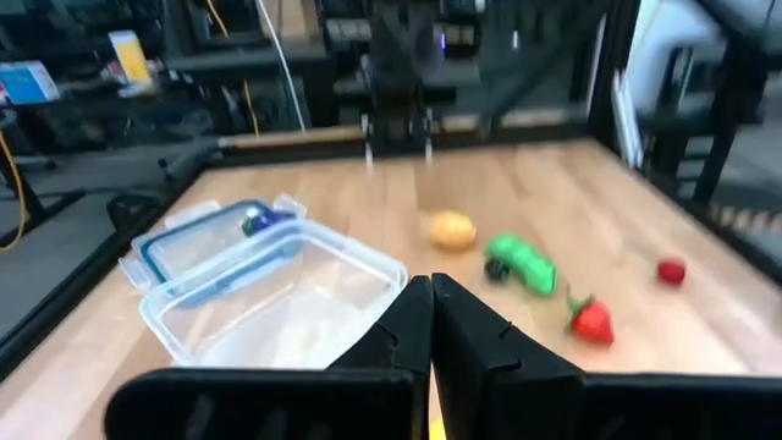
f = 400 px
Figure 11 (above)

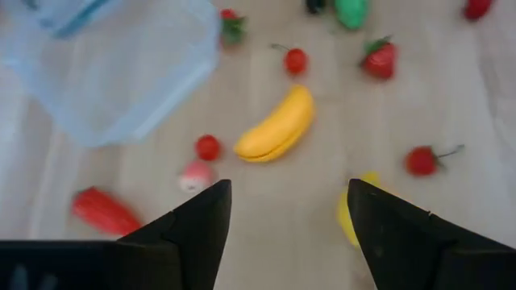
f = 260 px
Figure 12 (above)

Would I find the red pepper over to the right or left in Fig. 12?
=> left
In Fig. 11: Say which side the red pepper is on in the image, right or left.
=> right
